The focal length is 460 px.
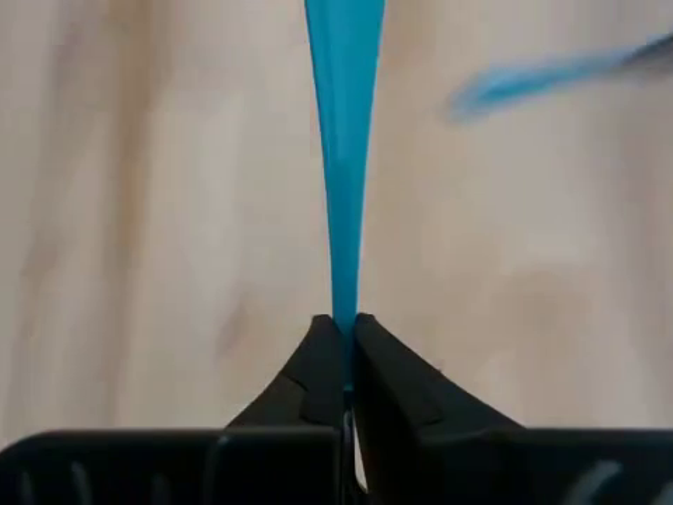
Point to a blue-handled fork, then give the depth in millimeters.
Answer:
(341, 156), 97 millimeters

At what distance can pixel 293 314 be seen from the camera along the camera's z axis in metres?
0.207

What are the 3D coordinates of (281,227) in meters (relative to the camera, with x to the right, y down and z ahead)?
(-0.026, -0.012, 0.213)

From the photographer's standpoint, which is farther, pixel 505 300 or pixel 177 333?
pixel 505 300

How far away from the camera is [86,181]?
202 millimetres

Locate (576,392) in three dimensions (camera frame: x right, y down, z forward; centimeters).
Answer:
(11.4, 6.7, 22.4)

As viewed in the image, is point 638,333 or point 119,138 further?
point 638,333

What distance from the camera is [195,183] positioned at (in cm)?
21.0

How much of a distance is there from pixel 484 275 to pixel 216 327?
0.427 ft

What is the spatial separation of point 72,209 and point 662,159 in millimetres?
303

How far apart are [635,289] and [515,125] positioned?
0.339ft

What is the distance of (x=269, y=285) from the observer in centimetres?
20.8

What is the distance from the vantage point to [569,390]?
22.3 cm

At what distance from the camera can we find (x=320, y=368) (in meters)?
0.077

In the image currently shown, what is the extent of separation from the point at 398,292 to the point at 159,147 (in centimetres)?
13.3

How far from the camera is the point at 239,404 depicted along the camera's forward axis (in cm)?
19.6

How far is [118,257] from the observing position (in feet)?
0.649

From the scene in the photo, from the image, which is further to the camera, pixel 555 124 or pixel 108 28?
pixel 555 124
